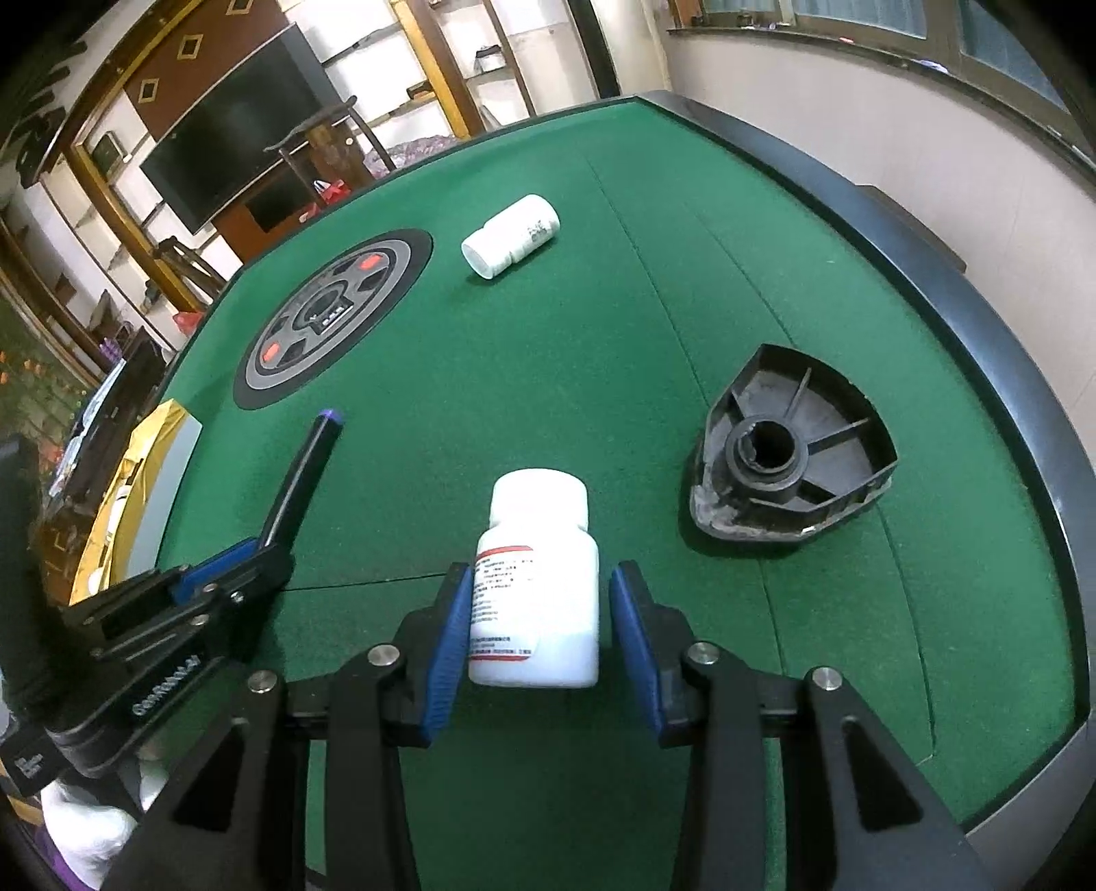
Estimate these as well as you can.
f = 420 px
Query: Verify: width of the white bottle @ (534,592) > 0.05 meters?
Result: No
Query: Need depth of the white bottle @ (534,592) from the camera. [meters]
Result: 0.100 meters
